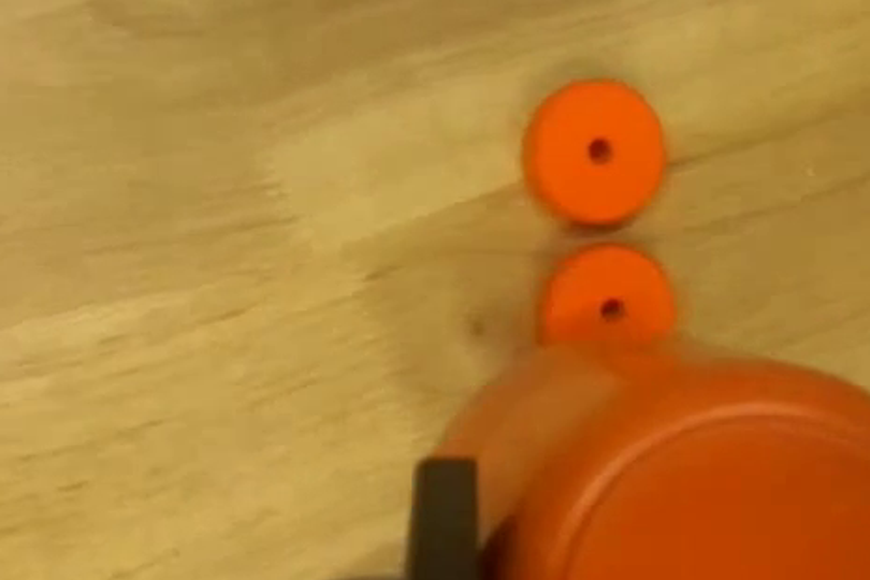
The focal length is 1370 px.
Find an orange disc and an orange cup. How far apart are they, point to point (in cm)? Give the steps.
Orange disc: pixel (592, 143), depth ≈ 36.0 cm
Orange cup: pixel (734, 532), depth ≈ 15.0 cm
Difference in the image plane ≈ 7.9 cm
Depth difference = 36.0 - 15.0 = 21.0 cm
Straight-line distance = √(difference in the image plane² + depth difference²) = √(7.9² + 21.0²) = 22.4 cm
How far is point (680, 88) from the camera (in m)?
0.370
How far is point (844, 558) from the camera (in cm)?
15.0
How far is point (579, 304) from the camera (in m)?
0.359
